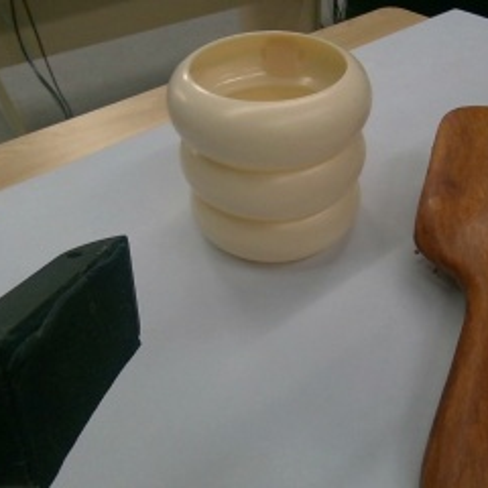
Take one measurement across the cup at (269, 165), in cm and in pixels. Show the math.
Actual size ≈ 13.1 cm
Opposite edges: (269, 31), (269, 263)
Size in the image = 263 - 31 = 232 px
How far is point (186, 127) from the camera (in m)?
0.208
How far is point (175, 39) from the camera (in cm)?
207.0
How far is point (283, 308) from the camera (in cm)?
24.0
